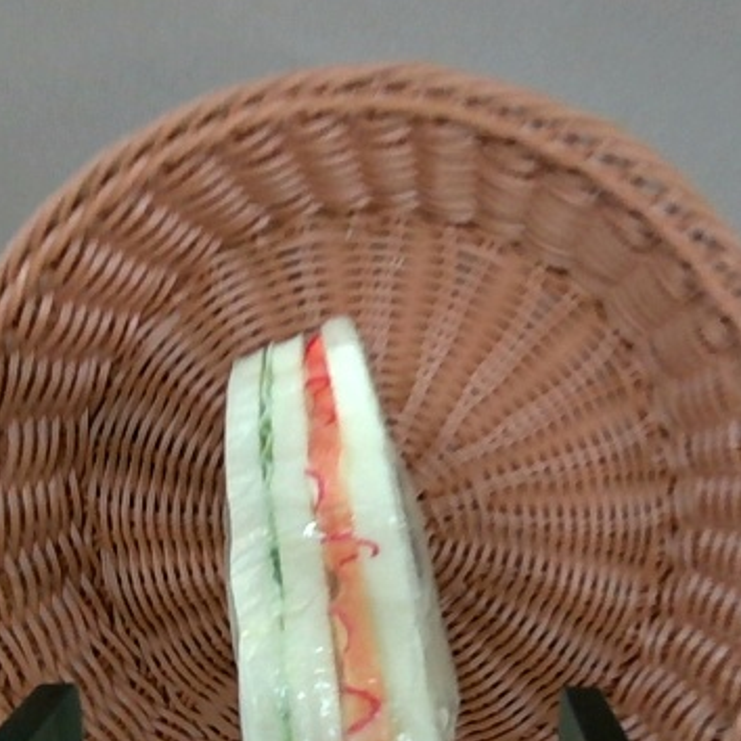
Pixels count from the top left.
<question>If the image is split into two equal columns numbered 0 and 1 from the left, which holds the basket located at [633, 344], column 1 or column 0?</question>
<answer>column 1</answer>
<question>Moving sideways at a steady speed, the basket located at [633, 344] would exit the picture quickest by heading which way, right or left?</question>
<answer>right</answer>
